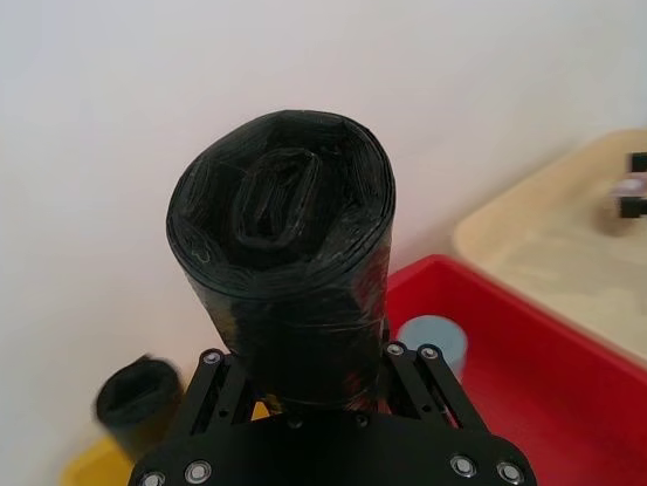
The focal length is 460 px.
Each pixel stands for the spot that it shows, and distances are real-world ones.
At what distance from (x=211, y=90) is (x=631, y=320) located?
1.415ft

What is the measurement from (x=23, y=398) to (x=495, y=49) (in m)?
0.463

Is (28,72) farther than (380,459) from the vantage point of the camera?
Yes

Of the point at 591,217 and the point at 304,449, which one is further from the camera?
the point at 591,217

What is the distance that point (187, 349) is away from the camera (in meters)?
0.335

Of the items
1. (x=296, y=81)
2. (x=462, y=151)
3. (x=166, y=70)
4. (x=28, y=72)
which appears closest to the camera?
(x=28, y=72)

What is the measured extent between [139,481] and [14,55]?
0.632ft

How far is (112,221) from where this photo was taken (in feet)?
0.852

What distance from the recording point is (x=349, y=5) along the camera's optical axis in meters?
0.308

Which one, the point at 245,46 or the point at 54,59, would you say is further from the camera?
the point at 245,46

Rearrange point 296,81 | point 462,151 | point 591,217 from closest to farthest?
point 296,81 → point 462,151 → point 591,217

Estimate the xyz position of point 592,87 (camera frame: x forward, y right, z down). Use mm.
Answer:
(566, 322, -186)

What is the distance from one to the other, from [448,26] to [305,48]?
14.0 cm

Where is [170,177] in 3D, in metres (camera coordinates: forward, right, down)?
(0.270, -0.091, -0.039)

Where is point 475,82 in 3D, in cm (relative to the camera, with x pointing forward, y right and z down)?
(42.8, 13.8, -14.6)

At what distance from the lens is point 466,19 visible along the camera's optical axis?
382 millimetres

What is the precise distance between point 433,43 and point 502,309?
22.5cm

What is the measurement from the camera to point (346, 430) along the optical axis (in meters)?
0.118

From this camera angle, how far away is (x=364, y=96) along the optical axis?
0.352 m

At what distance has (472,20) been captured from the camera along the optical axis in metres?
0.386

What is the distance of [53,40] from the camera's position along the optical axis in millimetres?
205

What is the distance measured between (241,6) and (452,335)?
260 mm

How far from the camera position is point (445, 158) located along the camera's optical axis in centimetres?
45.4
